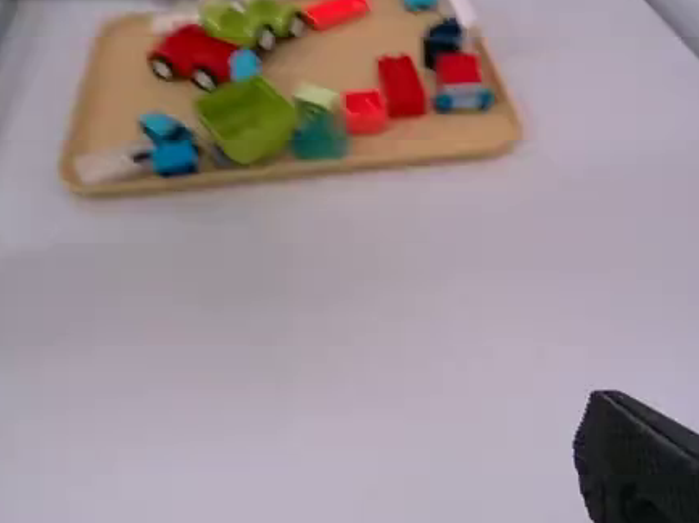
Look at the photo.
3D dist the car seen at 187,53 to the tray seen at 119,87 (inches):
3.0
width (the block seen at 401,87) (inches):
1.3
